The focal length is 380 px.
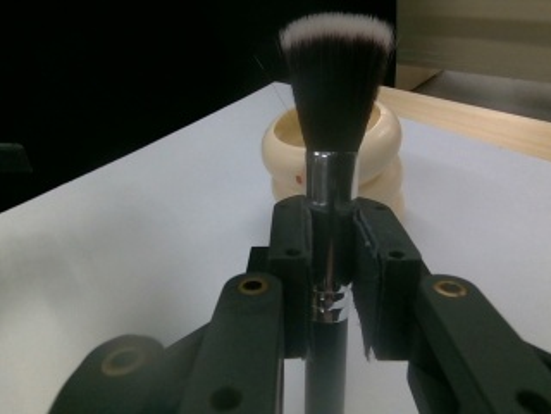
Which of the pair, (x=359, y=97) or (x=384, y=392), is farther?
(x=384, y=392)

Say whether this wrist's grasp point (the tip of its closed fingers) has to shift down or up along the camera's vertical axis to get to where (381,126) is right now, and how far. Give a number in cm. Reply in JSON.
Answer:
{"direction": "up", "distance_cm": 5.8}

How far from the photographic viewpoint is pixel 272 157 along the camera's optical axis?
257mm

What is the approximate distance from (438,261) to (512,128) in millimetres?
235

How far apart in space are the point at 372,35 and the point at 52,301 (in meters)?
0.360

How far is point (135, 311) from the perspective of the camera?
301 millimetres

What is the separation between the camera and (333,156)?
78 mm

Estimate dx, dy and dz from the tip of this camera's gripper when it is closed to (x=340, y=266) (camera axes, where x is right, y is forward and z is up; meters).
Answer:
(0.000, -0.026, -0.007)

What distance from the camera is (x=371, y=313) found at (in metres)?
0.076

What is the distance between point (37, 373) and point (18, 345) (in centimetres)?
4.1

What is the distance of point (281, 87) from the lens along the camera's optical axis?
61.1 cm

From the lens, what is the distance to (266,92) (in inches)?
23.98

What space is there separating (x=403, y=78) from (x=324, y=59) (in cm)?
197.3

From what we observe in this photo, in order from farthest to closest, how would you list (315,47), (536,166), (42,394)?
1. (536,166)
2. (42,394)
3. (315,47)

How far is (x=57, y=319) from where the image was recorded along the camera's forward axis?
1.032 ft

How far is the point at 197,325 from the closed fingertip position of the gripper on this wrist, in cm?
19.5

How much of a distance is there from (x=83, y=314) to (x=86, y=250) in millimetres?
87

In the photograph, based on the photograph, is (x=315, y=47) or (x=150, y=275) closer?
(x=315, y=47)

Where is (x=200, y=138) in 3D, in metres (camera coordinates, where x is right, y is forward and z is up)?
(-0.103, 0.526, 0.095)

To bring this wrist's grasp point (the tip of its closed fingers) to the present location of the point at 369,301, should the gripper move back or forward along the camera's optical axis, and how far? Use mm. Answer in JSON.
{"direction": "back", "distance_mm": 35}

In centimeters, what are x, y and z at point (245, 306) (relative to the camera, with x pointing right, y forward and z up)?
(-0.5, 6.2, -1.6)

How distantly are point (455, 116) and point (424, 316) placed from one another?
1.474 ft

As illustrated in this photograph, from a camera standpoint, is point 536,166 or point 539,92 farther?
point 539,92

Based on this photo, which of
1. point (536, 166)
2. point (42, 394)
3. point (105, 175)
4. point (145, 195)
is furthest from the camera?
point (105, 175)

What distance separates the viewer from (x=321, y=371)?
0.291 feet

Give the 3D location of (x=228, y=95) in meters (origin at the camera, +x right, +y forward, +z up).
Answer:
(-0.130, 1.054, 0.311)

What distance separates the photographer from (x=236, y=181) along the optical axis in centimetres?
41.5
